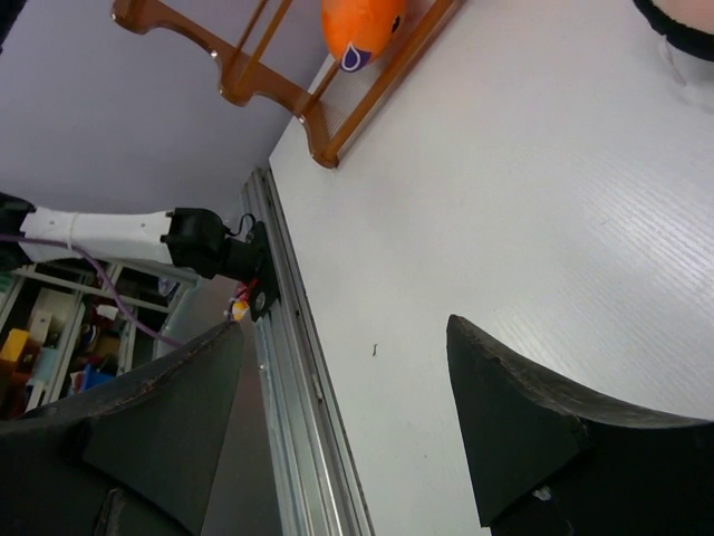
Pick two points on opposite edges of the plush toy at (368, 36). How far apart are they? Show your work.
True span ≈ 7.9 cm
Opposite edges: (325, 36), (393, 36)
Span in the image = 393 - 325 = 68 px
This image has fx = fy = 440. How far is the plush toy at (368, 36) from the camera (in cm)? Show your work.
Distance from the camera = focal length × true span / span in the image = 440 × 7.9 / 68 = 51.1 cm
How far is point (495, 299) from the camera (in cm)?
32.8
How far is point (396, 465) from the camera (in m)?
0.356
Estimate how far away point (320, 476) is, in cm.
43.0
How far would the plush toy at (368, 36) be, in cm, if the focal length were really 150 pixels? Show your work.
Distance from the camera = focal length × true span / span in the image = 150 × 7.9 / 68 = 17.4 cm
